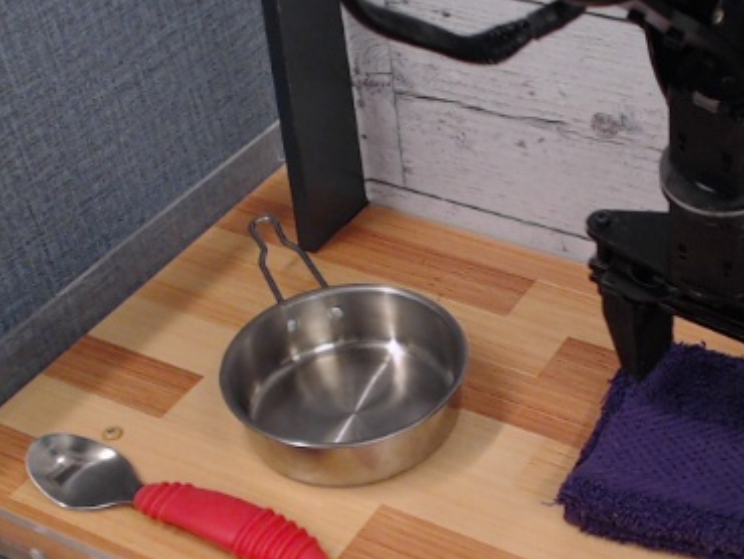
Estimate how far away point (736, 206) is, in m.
0.366
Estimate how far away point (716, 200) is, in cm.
36.8
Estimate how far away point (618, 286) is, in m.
0.432
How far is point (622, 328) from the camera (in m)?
0.447
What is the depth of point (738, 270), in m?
0.391
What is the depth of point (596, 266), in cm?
44.4
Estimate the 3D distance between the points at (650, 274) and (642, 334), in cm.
2.4
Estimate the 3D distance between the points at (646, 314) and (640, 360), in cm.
2.2
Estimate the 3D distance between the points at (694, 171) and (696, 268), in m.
0.041
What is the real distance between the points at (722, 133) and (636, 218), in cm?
8.3
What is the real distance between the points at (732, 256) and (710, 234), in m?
0.010
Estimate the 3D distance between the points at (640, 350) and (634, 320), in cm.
2.0
